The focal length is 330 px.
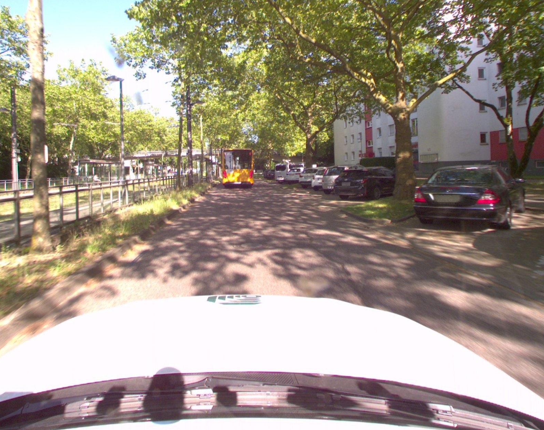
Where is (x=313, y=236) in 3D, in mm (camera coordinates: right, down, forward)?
(859, 445, 7563)

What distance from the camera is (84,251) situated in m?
5.32

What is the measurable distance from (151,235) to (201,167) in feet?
72.8

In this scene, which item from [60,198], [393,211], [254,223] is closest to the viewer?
[254,223]

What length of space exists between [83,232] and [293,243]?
15.1 ft

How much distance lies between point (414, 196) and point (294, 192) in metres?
13.2

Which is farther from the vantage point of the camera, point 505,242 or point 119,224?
point 119,224

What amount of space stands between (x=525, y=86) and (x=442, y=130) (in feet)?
48.6

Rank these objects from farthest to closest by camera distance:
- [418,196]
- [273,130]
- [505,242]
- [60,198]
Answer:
1. [273,130]
2. [60,198]
3. [418,196]
4. [505,242]

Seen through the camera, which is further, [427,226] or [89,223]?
[427,226]

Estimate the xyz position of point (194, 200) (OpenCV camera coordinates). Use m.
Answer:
(-3.85, -0.71, 16.13)

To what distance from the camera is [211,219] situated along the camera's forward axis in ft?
33.3

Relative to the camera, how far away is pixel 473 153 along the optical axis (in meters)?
30.1

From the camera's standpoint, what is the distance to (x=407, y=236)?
7500mm

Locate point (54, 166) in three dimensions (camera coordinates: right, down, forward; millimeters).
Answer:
(-50192, -10683, 70383)

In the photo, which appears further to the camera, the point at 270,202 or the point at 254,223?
the point at 270,202

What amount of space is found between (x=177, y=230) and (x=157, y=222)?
84 cm

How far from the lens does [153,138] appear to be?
61.2 m

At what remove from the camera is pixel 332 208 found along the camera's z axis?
12534 mm

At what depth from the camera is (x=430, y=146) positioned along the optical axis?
31.2 m

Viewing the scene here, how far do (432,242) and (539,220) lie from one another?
3.58m

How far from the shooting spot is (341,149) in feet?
196

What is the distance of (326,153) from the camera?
260 ft
